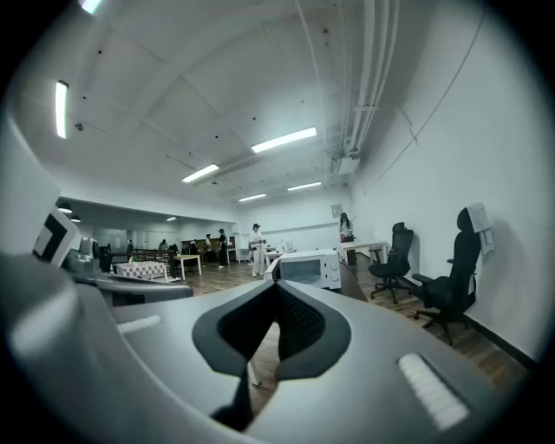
the microwave at pixel [312, 266] camera distance	1.05 meters
direct distance the microwave at pixel [312, 266]–the spot at pixel [378, 208]	2.76 meters
the spot at pixel [378, 208] camera range	2.69 meters
range to the spot at pixel [251, 169]	4.16 meters
